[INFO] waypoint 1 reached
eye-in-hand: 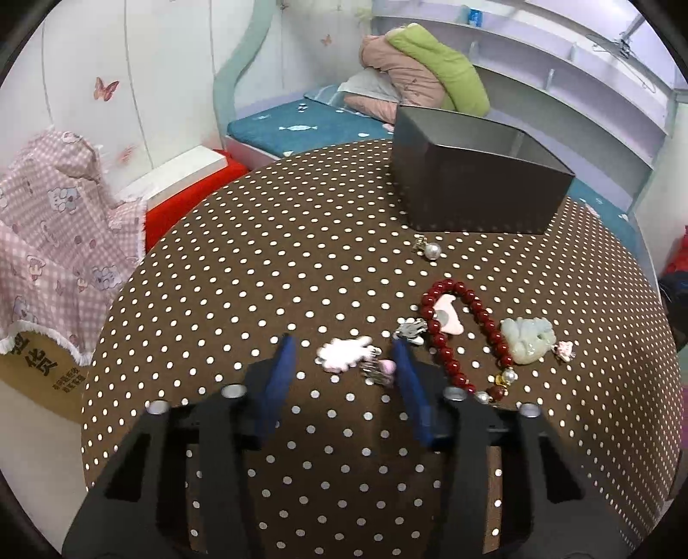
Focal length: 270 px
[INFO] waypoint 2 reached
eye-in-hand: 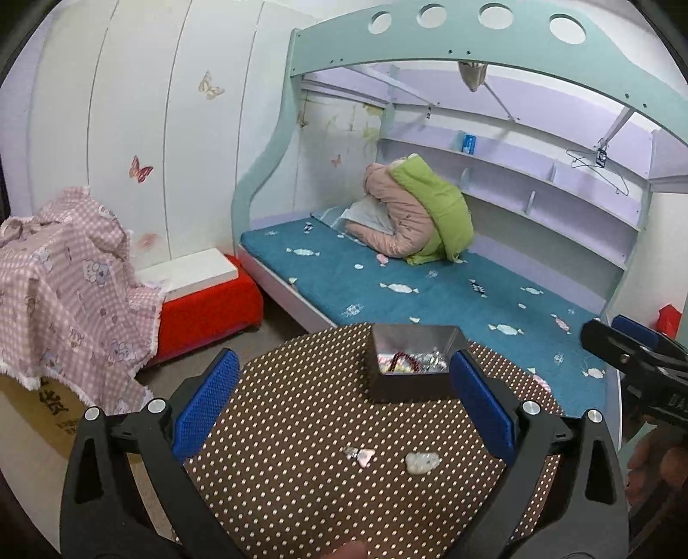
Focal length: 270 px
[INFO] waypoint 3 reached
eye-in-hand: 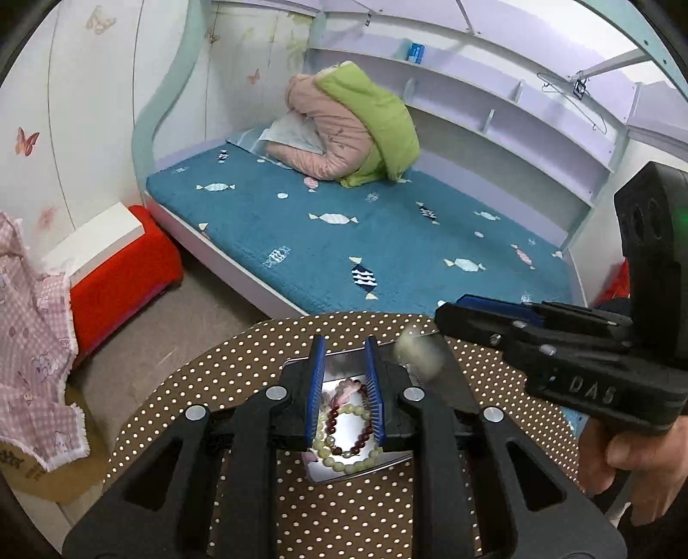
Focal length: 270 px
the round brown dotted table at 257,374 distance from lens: 23.4 cm
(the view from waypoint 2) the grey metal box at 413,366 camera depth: 38.3 cm
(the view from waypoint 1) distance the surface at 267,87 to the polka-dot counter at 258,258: 140.6 cm
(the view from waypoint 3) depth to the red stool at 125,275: 74.6 cm
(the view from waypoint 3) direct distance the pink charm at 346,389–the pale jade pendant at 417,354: 6.8 cm
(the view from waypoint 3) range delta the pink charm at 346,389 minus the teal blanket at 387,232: -75.2 cm
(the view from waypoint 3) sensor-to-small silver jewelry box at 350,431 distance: 15.4 cm
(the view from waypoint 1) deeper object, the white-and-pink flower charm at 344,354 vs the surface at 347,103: the surface at 347,103
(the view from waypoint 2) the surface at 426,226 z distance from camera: 126.9 cm
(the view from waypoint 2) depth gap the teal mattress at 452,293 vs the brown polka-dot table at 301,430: 86.9 cm
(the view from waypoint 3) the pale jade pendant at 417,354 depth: 20.7 cm
